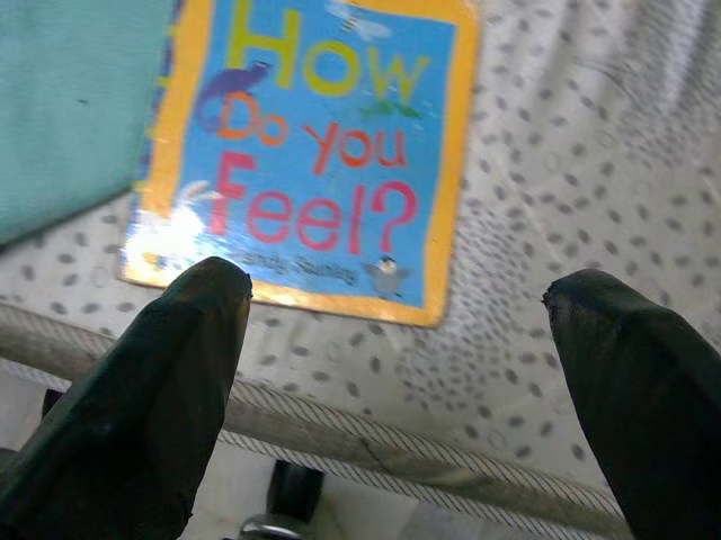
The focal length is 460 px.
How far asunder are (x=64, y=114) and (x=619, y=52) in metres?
0.323

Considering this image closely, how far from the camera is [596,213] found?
0.260 meters

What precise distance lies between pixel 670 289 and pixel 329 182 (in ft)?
0.674

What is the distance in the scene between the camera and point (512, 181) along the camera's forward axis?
0.259 metres

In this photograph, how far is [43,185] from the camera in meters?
0.239

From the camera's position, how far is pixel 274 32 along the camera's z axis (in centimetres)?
25.5

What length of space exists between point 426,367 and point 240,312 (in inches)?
6.74

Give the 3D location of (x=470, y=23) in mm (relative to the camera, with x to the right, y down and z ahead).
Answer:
(66, -146, 265)

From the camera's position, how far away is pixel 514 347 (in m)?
0.250

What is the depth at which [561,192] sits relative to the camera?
0.260 m

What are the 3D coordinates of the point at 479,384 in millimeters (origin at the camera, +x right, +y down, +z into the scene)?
(66, 64, 247)

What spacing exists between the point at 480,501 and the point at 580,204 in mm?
181

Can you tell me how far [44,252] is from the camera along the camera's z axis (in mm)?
243

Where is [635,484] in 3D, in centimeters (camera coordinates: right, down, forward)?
(4.5, 3.5, 7.3)

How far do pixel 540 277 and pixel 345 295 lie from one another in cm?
11.2

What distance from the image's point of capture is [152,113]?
0.247m

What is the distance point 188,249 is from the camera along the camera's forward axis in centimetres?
24.0

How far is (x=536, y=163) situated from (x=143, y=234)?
225mm
